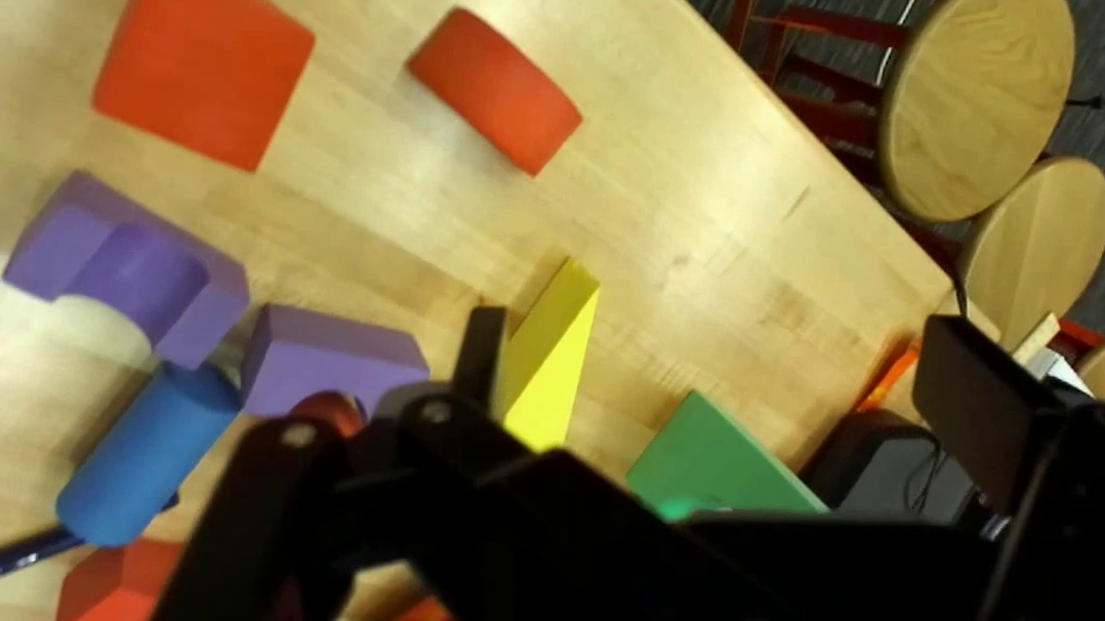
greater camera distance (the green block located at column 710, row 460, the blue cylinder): The green block.
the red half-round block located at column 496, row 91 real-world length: 7.4 cm.
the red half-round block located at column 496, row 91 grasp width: 3.7 cm.
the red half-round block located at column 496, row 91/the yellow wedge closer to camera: The red half-round block.
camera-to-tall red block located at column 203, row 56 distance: 16.2 cm.
